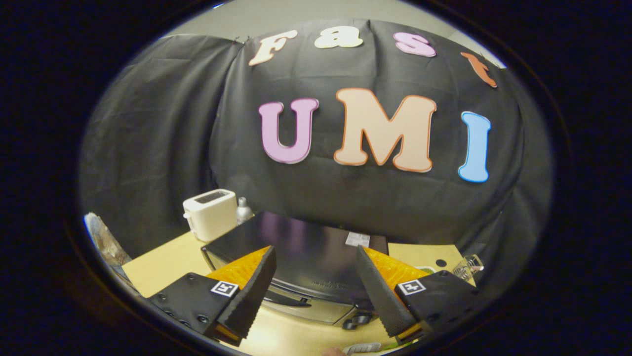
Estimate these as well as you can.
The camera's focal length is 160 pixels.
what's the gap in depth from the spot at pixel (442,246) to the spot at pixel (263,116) 0.168 m
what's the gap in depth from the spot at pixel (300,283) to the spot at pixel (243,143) 0.524 m
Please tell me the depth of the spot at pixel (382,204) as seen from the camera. 0.573 m
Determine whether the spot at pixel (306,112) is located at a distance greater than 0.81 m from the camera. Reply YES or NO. NO
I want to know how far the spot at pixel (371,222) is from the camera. 0.604 m
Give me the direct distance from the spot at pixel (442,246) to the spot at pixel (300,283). 0.622 m
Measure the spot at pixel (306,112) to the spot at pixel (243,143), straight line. 0.366 m
